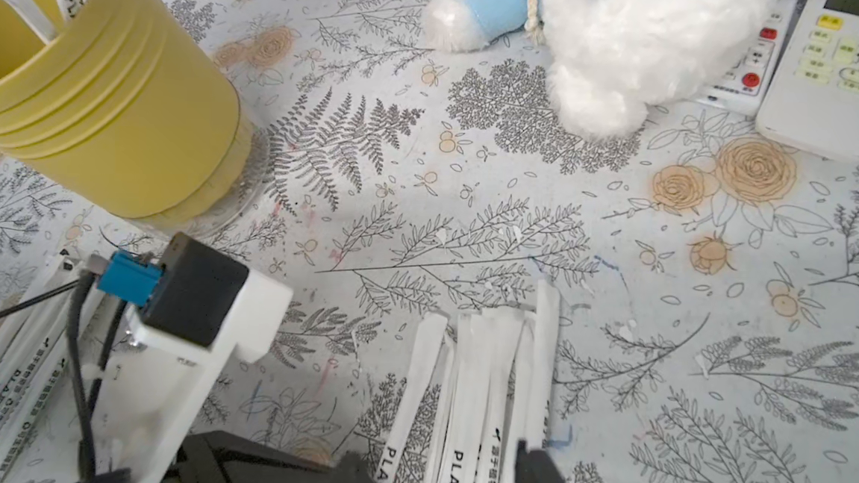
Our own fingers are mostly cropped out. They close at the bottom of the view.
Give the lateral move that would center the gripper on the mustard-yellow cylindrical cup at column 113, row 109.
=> left by 6.6 in
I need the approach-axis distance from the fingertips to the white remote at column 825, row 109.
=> about 7.6 in
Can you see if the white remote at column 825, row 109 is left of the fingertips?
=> no
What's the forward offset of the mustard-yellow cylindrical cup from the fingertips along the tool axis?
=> about 7.0 in
